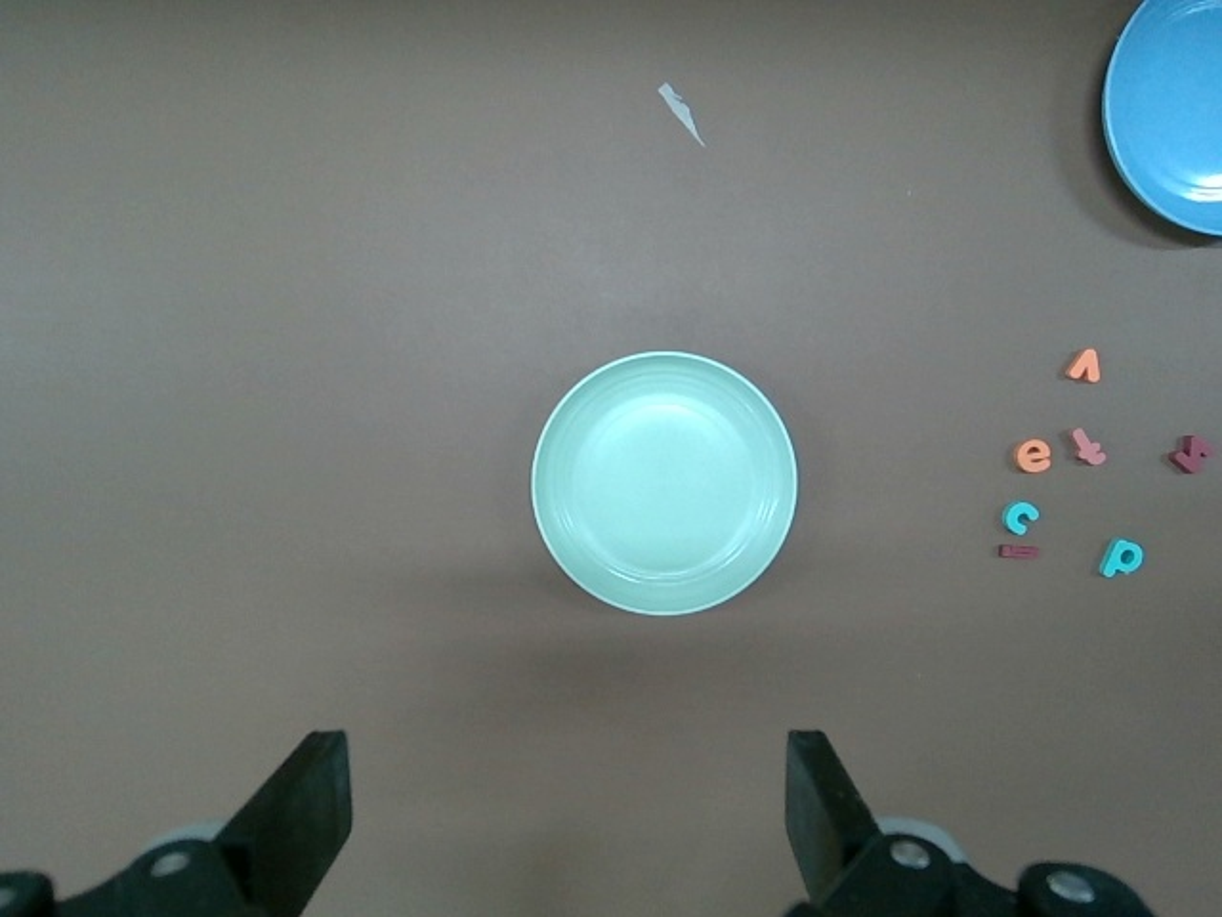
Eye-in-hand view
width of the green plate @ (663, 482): 8 inches.
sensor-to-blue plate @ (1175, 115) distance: 21 inches.
